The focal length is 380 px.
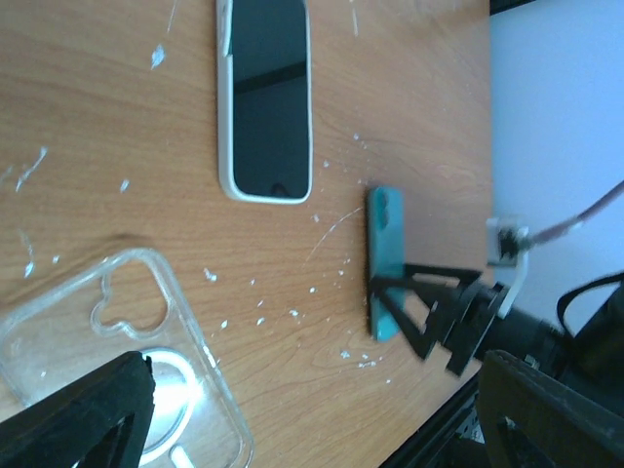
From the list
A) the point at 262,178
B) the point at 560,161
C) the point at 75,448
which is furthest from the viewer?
the point at 560,161

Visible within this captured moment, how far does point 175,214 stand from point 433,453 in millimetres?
437

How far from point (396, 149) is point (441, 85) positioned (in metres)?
0.182

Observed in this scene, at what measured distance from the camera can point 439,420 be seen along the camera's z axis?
0.497 metres

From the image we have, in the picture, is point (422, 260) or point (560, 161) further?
point (560, 161)

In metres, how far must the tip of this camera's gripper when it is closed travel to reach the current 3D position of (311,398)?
0.218

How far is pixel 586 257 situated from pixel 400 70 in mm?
507

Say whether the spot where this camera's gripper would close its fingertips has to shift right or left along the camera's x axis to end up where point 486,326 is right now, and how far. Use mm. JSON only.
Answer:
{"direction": "right", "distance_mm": 128}

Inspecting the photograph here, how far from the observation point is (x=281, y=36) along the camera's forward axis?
0.821ft

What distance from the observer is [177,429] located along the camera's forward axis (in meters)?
0.202

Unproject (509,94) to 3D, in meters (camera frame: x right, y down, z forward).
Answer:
(0.392, -0.276, 0.739)

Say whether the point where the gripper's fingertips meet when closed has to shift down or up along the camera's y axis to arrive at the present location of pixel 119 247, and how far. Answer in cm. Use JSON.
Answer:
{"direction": "up", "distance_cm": 2.9}

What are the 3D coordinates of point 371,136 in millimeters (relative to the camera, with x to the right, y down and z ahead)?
(61, -96, 369)

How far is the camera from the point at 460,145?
582mm

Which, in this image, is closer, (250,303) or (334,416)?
(250,303)

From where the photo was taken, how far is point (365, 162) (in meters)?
0.358

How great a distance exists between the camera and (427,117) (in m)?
0.478

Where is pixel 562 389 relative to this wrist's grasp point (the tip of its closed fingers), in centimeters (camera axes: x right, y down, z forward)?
(4.6, -0.6, -2.5)

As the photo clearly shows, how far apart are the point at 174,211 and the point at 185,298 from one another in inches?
1.89

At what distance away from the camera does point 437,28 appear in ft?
1.678

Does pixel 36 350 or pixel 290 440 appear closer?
pixel 36 350

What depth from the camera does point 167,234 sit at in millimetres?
200

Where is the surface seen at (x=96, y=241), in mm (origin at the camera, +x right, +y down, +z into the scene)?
(-97, 3, 172)

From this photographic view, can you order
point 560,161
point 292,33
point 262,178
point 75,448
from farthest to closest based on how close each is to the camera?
point 560,161 > point 292,33 > point 262,178 > point 75,448

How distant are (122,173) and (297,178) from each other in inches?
4.57

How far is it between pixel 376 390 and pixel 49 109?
13.60 inches

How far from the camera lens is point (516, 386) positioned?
0.247 ft
